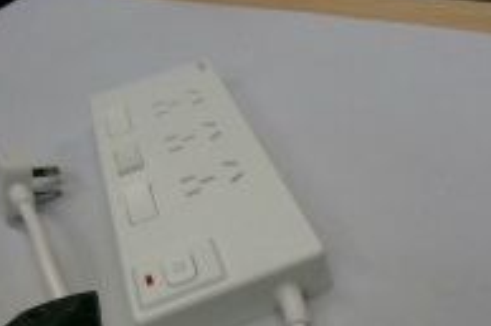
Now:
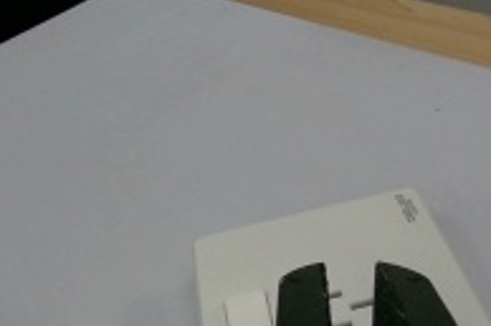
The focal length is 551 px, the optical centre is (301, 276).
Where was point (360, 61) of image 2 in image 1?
[196, 16]
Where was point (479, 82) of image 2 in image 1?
[265, 17]
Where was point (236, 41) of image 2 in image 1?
[117, 15]
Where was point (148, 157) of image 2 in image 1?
[62, 82]
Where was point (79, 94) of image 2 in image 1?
[13, 57]
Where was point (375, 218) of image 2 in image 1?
[184, 73]
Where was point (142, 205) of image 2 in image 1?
[61, 104]
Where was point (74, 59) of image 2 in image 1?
[6, 39]
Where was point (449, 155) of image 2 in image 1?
[241, 54]
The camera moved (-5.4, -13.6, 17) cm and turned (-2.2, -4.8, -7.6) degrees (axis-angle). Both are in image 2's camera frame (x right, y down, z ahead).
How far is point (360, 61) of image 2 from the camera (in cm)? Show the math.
In image 1: (196, 16)
Lens distortion: small
Corrected for the turn = (196, 16) rotated by (2.2, 4.8, 7.6) degrees = (278, -16)
Shift in x = 278 - 360 = -82 px
Pixels from centre = 278 - 301 = -23 px
Depth = (focal length * move right - pixels from centre * move ahead) / shift = (551 * (-5.4) - (-23) * 17) / (-82) = (-2975.4 - (-391)) / (-82) = -2584.4 / (-82) = 31.5 cm
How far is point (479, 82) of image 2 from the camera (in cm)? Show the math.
In image 1: (265, 17)
Lens distortion: small
Corrected for the turn = (265, 17) rotated by (2.2, 4.8, 7.6) degrees = (348, -9)
Shift in x = 348 - 479 = -131 px
Pixels from centre = 348 - 301 = 47 px
Depth = (focal length * move right - pixels from centre * move ahead) / shift = (551 * (-5.4) - 47 * 17) / (-131) = (-2975.4 - 799) / (-131) = -3774.4 / (-131) = 28.8 cm
